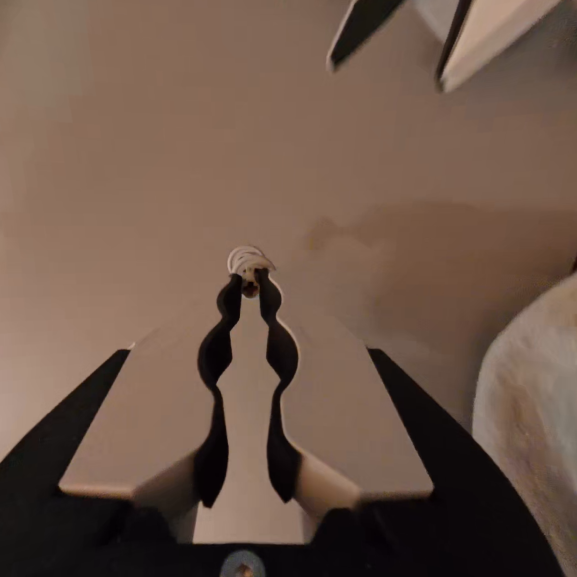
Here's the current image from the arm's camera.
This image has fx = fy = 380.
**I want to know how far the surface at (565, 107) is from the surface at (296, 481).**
~23.9 cm

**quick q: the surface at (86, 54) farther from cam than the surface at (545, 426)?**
yep

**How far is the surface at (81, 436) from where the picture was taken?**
~6.7 cm

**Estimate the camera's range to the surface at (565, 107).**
~21.7 cm

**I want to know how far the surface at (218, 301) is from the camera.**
~11.5 cm

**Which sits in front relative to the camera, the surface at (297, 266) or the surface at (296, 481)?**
the surface at (296, 481)

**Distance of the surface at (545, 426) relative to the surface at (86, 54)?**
~39.3 cm

